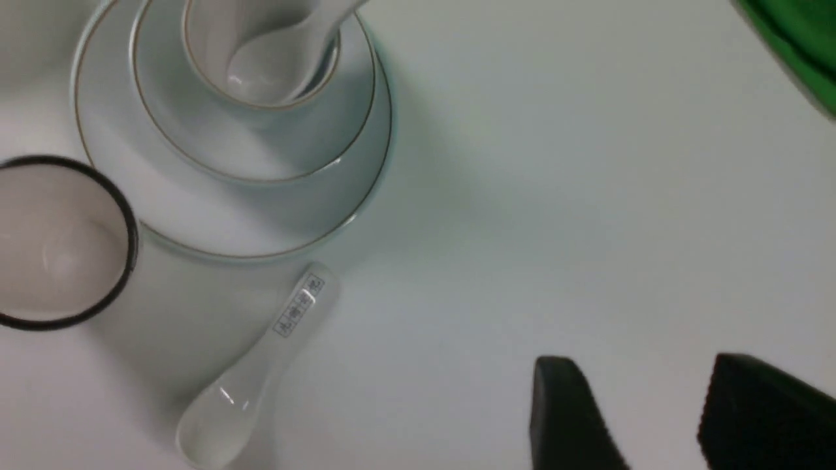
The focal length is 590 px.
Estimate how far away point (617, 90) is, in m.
0.449
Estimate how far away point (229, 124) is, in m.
0.359
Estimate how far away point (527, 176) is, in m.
0.422
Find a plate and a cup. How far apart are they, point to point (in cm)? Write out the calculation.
Plate: at (225, 219), depth ≈ 35.6 cm
Cup: at (68, 220), depth ≈ 33.1 cm
Difference in the image plane ≈ 7.8 cm
Depth difference = 35.6 - 33.1 = 2.5 cm
Distance = √(difference in the image plane² + depth difference²) = √(7.8² + 2.5²) = 8.2 cm
